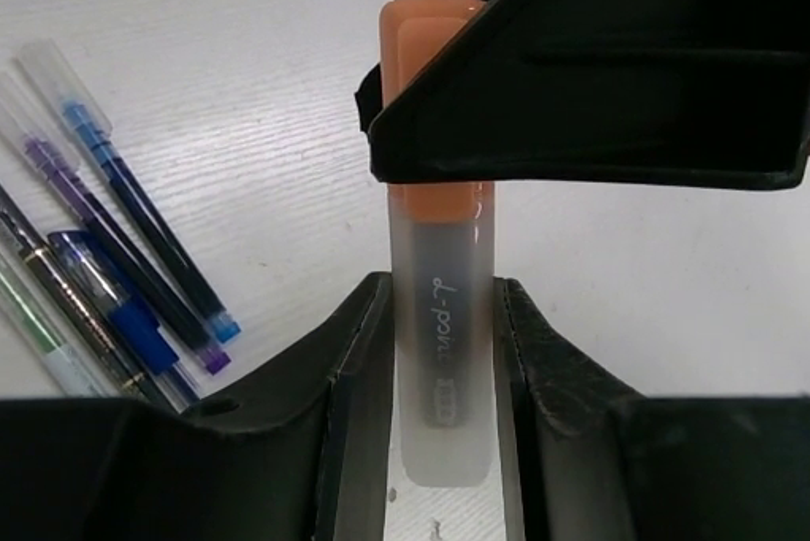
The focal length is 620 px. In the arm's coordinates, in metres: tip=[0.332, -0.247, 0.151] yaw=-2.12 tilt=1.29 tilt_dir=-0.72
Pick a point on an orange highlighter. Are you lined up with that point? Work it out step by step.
Orange highlighter: pixel (431, 214)
Where the gripper would land if it went straight down: (446, 290)
Gap right in the picture ≈ -0.014 m
Gap up in the picture ≈ 0.010 m
Picture right, in the arm's axes = (cos(yaw), sin(yaw)) = (cos(-2.12), sin(-2.12)) = (-0.522, -0.853)
Picture up, in the arm's axes = (-sin(yaw), cos(yaw)) = (0.853, -0.522)
Move = gap right × picture right + gap up × picture up = -0.014 × (-0.522, -0.853) + 0.010 × (0.853, -0.522) = (0.016, 0.007) m
Goal = tip + move = (0.332, -0.247) + (0.016, 0.007) = (0.348, -0.240) m
Length of the move = √(0.016² + 0.007²) = 0.017 m
Lined up (within 0.02 m)? 0.017 < 0.02, so yes
